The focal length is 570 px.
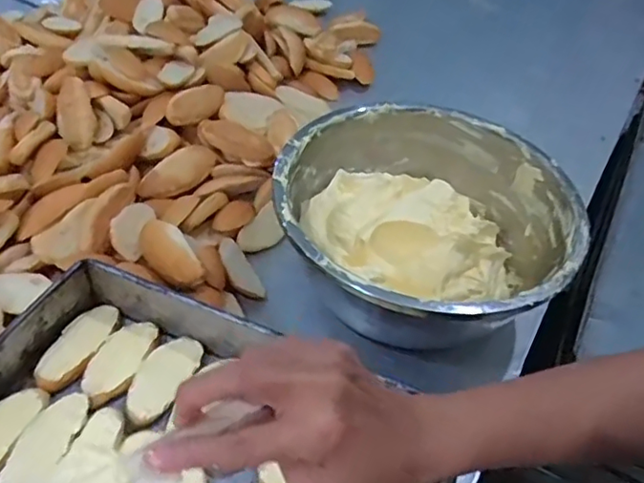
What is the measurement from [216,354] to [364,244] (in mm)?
174

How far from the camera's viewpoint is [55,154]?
0.633m

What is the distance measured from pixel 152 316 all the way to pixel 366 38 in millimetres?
647

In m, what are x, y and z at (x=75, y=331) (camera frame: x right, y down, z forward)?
(-0.223, 0.082, 0.520)

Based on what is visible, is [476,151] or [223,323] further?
[476,151]

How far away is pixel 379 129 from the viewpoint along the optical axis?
642mm

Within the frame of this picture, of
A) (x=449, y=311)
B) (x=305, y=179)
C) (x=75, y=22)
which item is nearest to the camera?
(x=449, y=311)

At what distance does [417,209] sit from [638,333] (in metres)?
0.363

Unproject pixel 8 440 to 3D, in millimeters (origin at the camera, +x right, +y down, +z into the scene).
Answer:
(-244, 155, 446)

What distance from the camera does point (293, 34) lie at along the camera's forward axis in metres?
0.855

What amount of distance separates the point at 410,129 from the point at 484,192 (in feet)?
0.373

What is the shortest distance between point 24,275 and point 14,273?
0.66 inches

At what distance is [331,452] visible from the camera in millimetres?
282

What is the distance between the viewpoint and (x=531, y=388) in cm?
35.8

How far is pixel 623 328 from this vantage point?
2.331 ft

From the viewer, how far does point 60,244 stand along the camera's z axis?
548 millimetres

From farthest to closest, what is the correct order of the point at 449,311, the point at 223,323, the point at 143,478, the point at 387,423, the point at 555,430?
1. the point at 223,323
2. the point at 449,311
3. the point at 555,430
4. the point at 387,423
5. the point at 143,478

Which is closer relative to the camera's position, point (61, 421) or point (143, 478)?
point (143, 478)

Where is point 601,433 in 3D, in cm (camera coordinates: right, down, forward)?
(17.1, 11.8, 35.1)

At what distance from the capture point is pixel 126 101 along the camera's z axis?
675 mm

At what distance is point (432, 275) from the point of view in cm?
54.4

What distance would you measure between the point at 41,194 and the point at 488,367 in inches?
19.17
